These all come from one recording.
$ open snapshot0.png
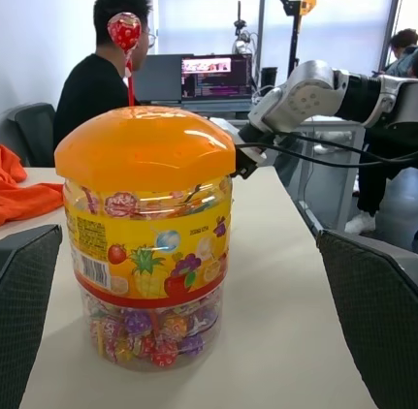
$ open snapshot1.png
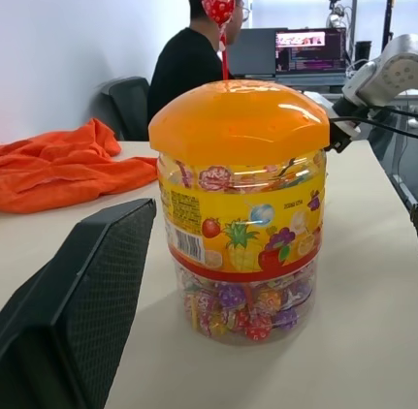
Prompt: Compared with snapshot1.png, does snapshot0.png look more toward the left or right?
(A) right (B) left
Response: (A)

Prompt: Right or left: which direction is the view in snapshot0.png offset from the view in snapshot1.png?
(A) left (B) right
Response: (B)

